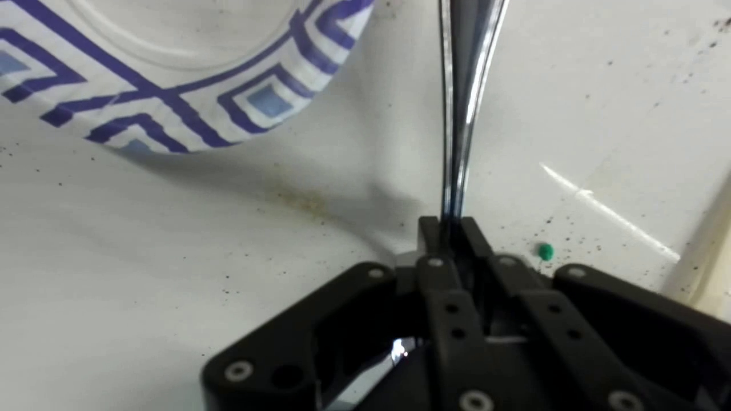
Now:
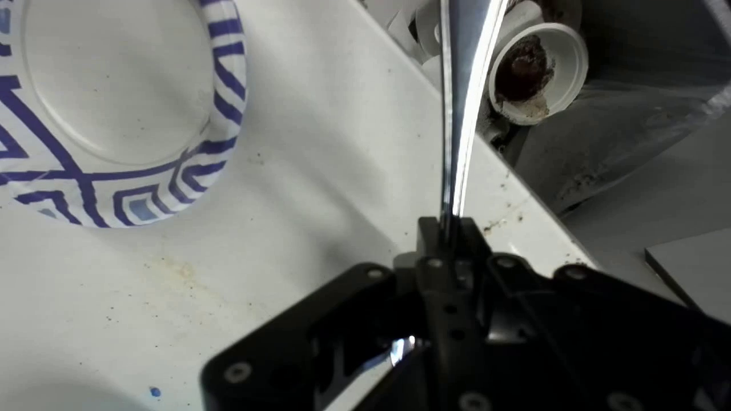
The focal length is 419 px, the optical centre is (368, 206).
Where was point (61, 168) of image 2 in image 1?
[133, 87]
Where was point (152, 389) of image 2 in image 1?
hidden
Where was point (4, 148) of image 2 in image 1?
[52, 73]
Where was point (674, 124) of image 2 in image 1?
out of view
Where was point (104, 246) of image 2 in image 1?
[202, 200]
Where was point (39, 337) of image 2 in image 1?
[148, 337]
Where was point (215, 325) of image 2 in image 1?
hidden
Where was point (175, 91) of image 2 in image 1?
out of view
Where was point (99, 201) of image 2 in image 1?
[202, 112]
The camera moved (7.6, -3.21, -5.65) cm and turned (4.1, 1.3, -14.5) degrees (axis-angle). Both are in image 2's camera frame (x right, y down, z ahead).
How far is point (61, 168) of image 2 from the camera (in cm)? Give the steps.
Same point in image 1: (133, 87)
Lens distortion: small
With the camera's turn undone = (133, 87) rotated by (-4.1, -1.3, 14.5) degrees = (159, 62)
Shift in y = 62 − 168 = -106 px
Pixels from centre = 62 − 206 = -144 px
Depth = (focal length × move down − pixels from centre × move ahead) / shift = (419 × (-3.21) − (-144) × (-5.65)) / (-106) = (-1344.99 − 813.6) / (-106) = -2158.59 / (-106) = 20.4 cm
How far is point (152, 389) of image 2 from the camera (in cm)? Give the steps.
Same point in image 1: hidden, so can't triangulate
Estimated depth ≈ 27.9 cm
